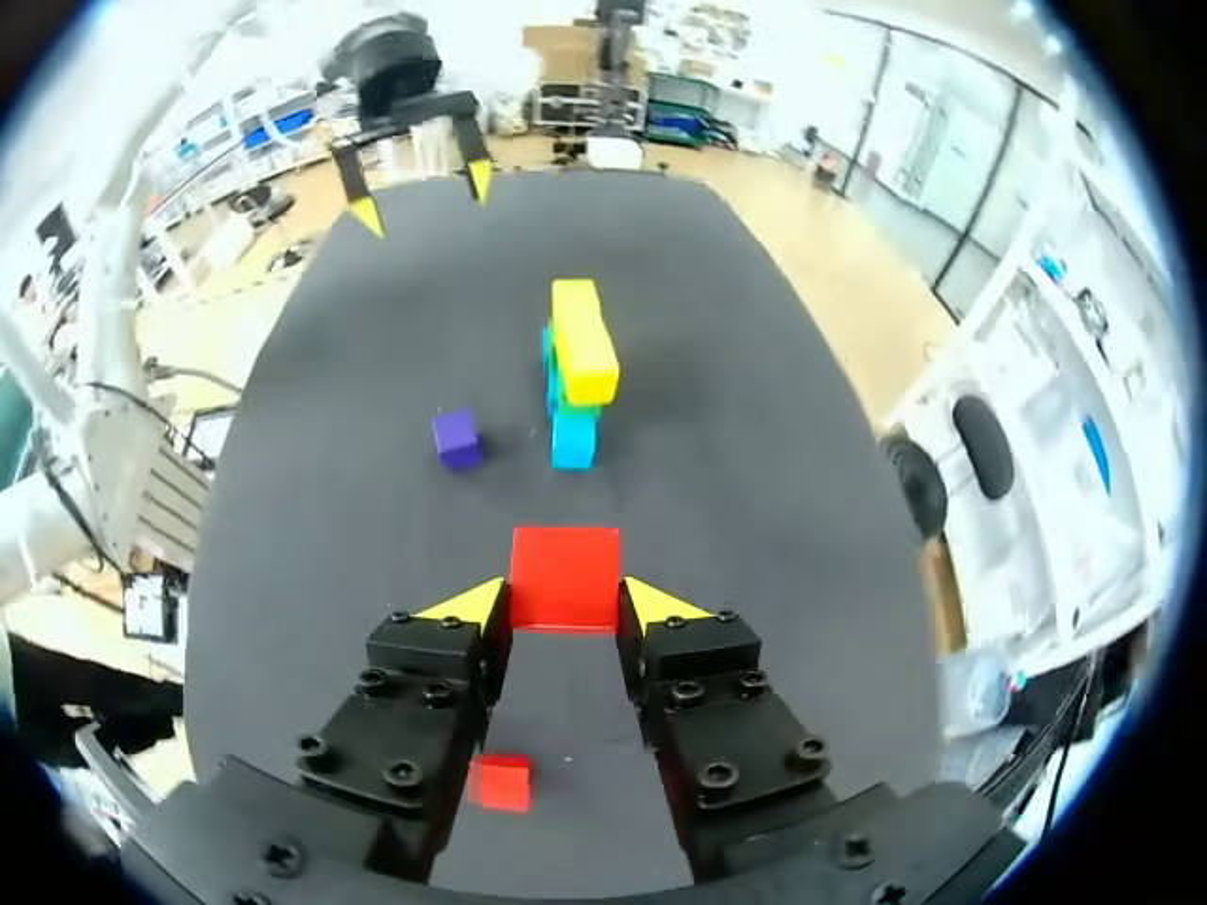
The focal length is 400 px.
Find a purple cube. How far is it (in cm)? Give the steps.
Position in the image: (459, 447)
Edges: (452, 413), (463, 469)
Span in pixels = sqrt((463 - 452)^2 + (469 - 413)^2) = 57 px
True span: about 4.2 cm
Distance from the camera = focal length * true span / span in pixels = 400 * 4.2 / 57 = 29.5 cm
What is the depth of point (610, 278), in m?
0.431
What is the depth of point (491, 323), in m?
0.379
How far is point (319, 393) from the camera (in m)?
0.324
